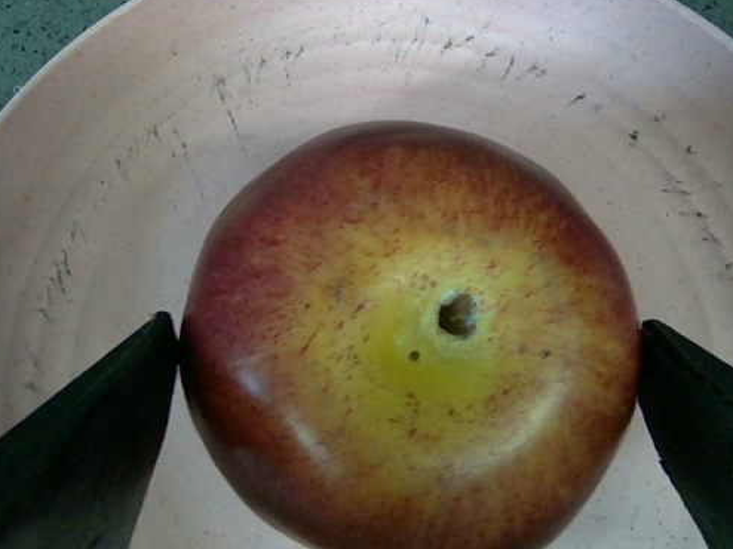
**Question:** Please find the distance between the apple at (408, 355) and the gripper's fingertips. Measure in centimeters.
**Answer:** The gap is 2.4 cm.

